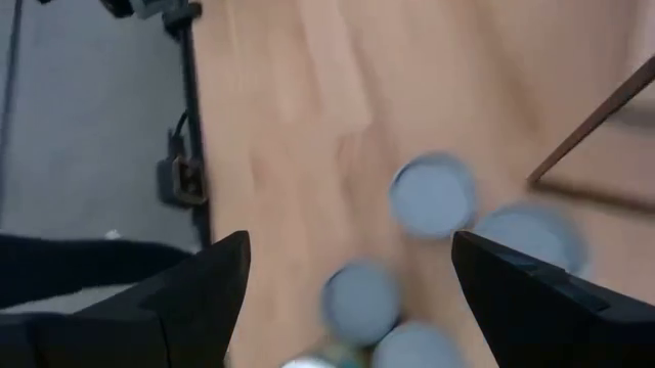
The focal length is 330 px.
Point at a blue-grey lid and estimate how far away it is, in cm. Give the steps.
Pixel: (433, 199)
Edge pixels: (398, 220), (469, 173)
Apparent span = √((469 - 398)² + (220 - 173)²) = 85 px
Physical span ≈ 6.3 cm
Distance from the camera = focal length × physical span / apparent span = 330 × 6.3 / 85 = 24.5 cm
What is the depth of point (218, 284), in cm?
8.1
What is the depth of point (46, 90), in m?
1.744
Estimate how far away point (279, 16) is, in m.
0.404
